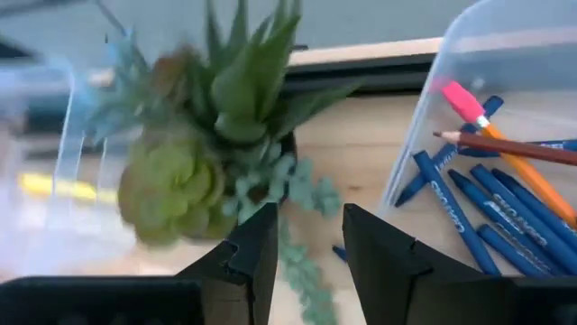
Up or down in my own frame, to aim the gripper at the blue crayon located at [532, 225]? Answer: Down
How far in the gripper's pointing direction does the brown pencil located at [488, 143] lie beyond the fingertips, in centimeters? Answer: Approx. 5.1 centimeters
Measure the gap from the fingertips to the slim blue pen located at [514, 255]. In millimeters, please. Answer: Approx. 131 millimeters
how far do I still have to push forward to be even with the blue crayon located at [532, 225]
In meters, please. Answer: Approx. 0.038 meters
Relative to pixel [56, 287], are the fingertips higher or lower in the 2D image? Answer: Higher
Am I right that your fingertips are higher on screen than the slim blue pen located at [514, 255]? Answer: Yep
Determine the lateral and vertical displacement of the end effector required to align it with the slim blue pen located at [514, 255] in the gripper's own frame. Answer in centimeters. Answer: Right: 11.6 centimeters / down: 4.8 centimeters
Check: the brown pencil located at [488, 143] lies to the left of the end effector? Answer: Nope
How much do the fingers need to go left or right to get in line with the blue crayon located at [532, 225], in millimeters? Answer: Right: 121 millimeters
